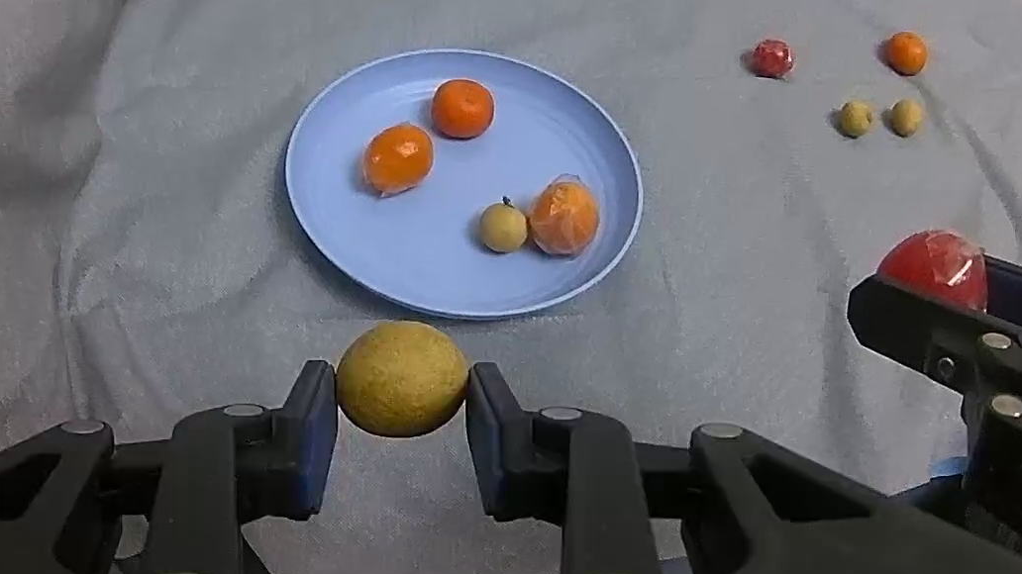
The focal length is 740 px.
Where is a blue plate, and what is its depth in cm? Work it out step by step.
Pixel: (328, 175)
Edge pixels: (284, 174), (642, 195)
Span in pixels = √((642 − 284)² + (195 − 174)²) = 359 px
Physical span ≈ 20.4 cm
Depth = focal length × physical span ÷ span in pixels = 740 × 20.4 ÷ 359 = 42.1 cm
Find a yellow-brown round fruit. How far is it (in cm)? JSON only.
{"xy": [402, 378], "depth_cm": 13.9}
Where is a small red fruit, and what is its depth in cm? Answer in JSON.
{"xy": [770, 58], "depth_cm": 50.7}
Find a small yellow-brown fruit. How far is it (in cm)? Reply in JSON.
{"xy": [503, 227], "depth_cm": 39.2}
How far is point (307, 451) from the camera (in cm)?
10.1
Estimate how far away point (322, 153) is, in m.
0.433
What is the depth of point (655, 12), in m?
0.563
